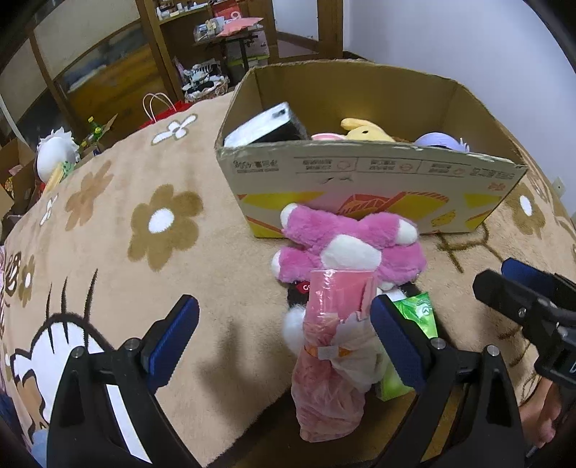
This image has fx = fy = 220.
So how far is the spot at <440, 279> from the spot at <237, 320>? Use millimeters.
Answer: roughly 193 mm
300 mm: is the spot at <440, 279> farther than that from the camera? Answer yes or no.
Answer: no
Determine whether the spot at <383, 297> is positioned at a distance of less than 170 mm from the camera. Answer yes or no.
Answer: yes
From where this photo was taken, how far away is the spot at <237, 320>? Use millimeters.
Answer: 176 mm or so.
